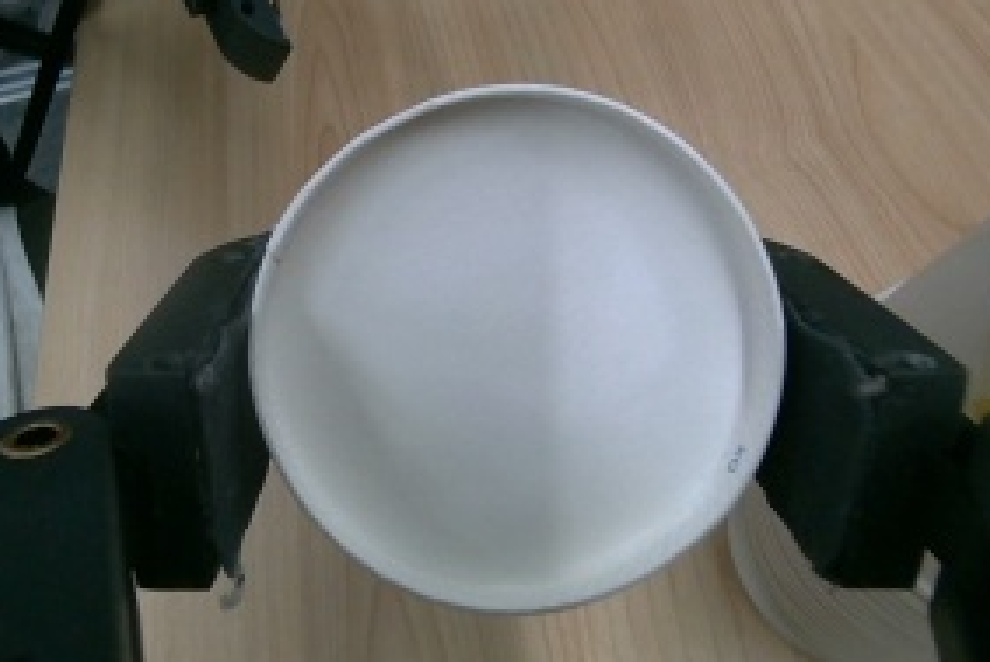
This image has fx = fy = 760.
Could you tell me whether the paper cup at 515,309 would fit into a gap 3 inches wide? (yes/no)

Yes

